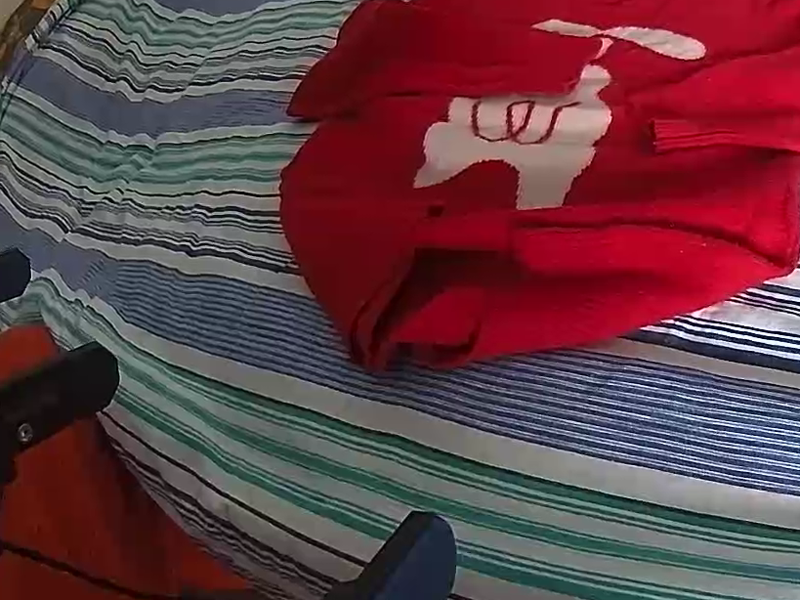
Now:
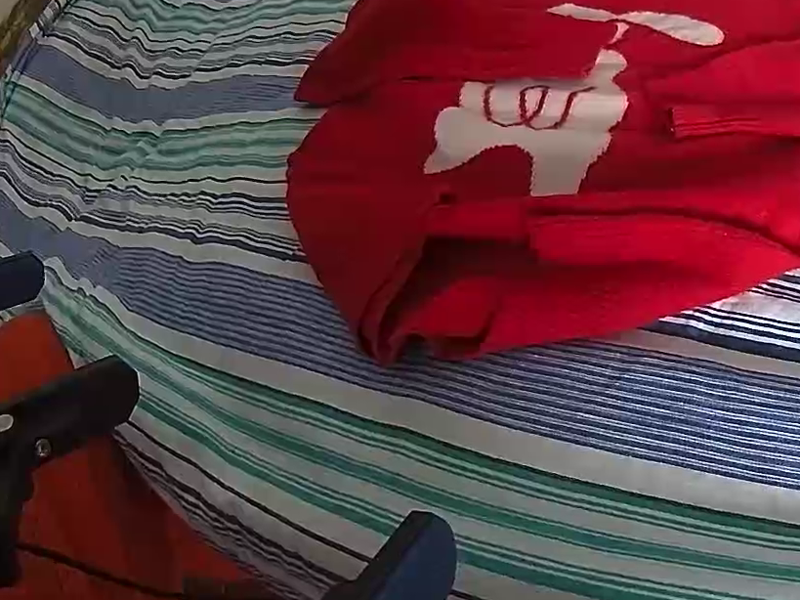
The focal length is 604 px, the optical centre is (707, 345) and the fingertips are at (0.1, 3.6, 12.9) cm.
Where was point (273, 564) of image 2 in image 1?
[268, 568]
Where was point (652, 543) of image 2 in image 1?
[633, 544]
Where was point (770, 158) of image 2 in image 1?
[749, 170]
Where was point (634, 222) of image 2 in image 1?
[617, 233]
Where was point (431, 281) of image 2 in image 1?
[420, 292]
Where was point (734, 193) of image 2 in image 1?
[713, 205]
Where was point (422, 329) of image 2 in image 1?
[411, 339]
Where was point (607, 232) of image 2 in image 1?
[590, 243]
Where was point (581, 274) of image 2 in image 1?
[566, 284]
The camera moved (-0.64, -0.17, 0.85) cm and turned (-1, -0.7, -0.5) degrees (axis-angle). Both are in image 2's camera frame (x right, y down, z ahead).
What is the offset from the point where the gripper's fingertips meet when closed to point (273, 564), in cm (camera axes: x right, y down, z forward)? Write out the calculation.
Same point in image 1: (268, 568)
Lens distortion: too large to triangulate
Depth ≈ 22.7 cm
Right of the camera ≈ -21.5 cm
Down from the camera ≈ 10.8 cm
Offset = (right, down, depth) − fingertips = (-21.5, 10.8, 22.7) − (0.1, 3.6, 12.9) = (-21.6, 7.2, 9.8) cm
Between the fingers? no
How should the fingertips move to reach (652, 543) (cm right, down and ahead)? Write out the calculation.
Same point in image 1: (633, 544)
Lens distortion: too large to triangulate
Depth ≈ 23.2 cm
Right of the camera ≈ -2.2 cm
Down from the camera ≈ 7.9 cm
Offset = (right, down, depth) − fingertips = (-2.2, 7.9, 23.2) − (0.1, 3.6, 12.9) = (-2.3, 4.3, 10.3) cm
Between the fingers? no
